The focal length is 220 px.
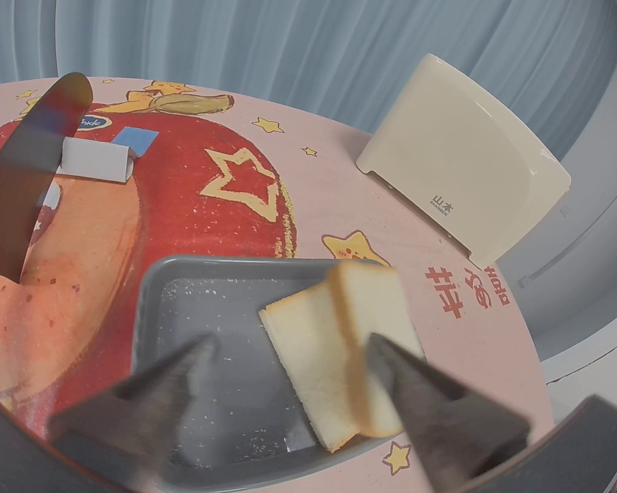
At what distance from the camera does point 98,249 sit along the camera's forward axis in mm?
94

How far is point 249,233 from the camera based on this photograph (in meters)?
0.15

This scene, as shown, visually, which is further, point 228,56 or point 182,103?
point 228,56

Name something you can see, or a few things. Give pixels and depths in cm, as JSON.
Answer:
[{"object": "bread", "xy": [325, 351], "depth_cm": 10.4}, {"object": "tray", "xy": [216, 289], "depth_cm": 11.0}]

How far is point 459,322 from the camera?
18.2cm

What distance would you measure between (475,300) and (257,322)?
9.34 inches

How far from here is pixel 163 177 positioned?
0.472 feet

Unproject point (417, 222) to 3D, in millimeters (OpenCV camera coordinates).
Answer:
(132, -27, 255)

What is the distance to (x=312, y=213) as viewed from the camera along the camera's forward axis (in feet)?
0.61

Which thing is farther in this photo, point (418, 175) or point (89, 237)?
point (418, 175)

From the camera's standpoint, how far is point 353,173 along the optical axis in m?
0.26

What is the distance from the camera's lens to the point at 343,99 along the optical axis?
794mm

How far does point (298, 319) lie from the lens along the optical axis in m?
0.11

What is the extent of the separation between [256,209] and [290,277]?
0.06 metres

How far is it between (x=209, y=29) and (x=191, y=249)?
2.641ft

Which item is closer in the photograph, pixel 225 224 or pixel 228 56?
pixel 225 224

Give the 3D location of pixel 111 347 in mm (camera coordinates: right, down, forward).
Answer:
(-90, 50, 75)

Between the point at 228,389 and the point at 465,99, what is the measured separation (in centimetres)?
29.6
